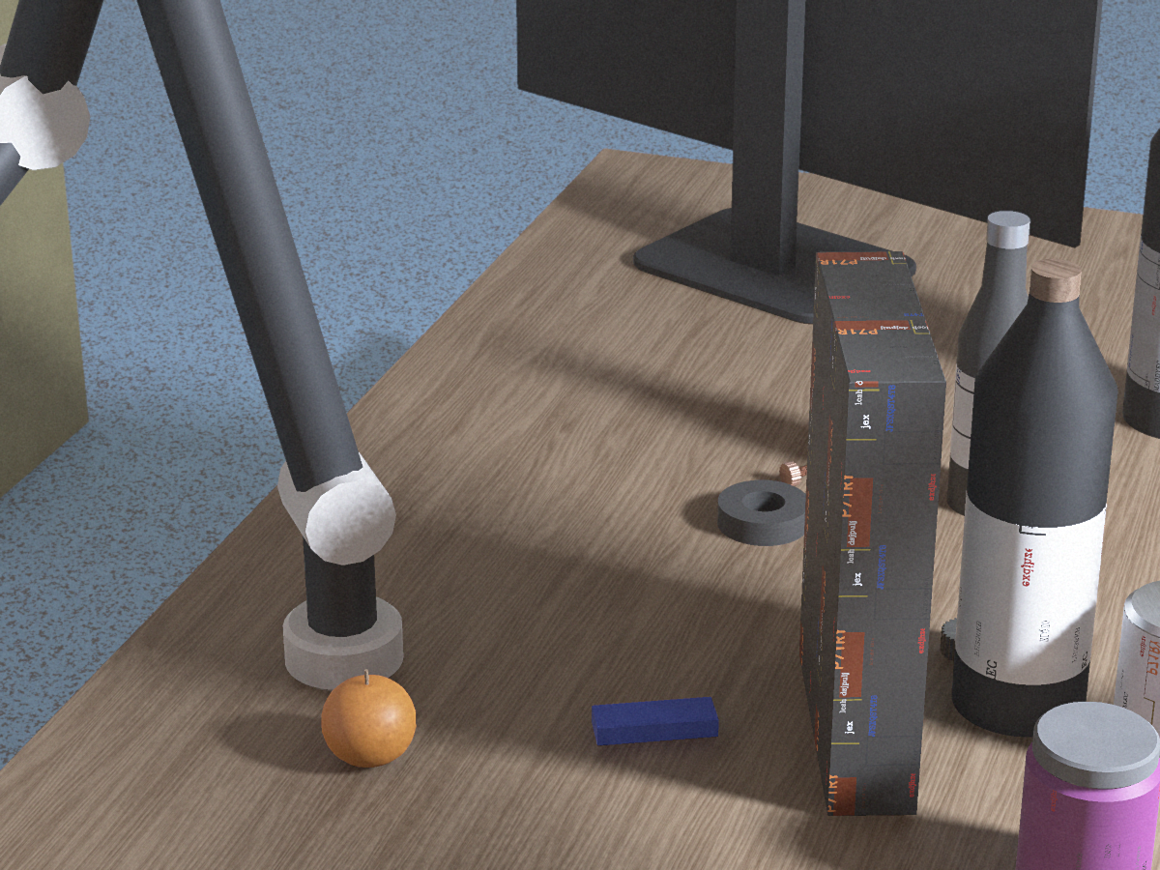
Compute the norm of the vector from the monitor seen at <833, 112> to the box seen at <869, 530>. [feet] A rough figure will do. Leave out the unit.
3

Compute the norm of the vector from the surface at <1074, 355> to the block seen at <654, 721>. [feet] A rough figure will do. Leave out the unit.
1

Compute the norm of the vector from the surface at <777, 307> to the surface at <1107, 766>. [feet] A rough figure will do. Leave out the unit.
3

Depth estimate for the block seen at <654, 721>, please. [feet] A rough figure will do. Leave out the unit.
5

Which is nearer to us in this shot, the monitor seen at <833, 112> or the box seen at <869, 530>?
box

